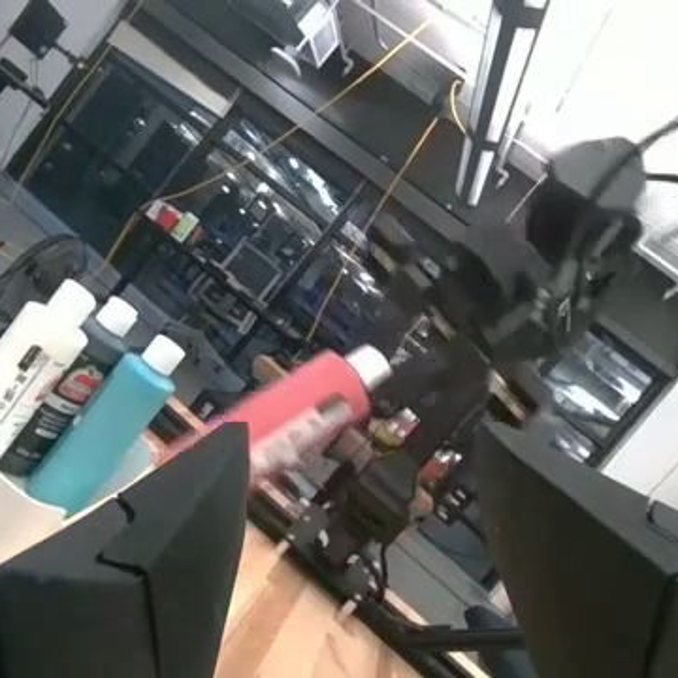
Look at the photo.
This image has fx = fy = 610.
### Suppose a half-photo thumbnail must include the white cap seen at column 115, row 317. Which half, left or right, should it show?
Left

### Suppose I mirror this picture across its vertical axis. Would the white bottle seen at column 40, row 345 then appear on the right or left?
Right

### Seen from the wrist camera, if the arm fetches the white bottle seen at column 40, row 345 and brings it back to the gripper's starting point, is the trip back a move to the left?
No

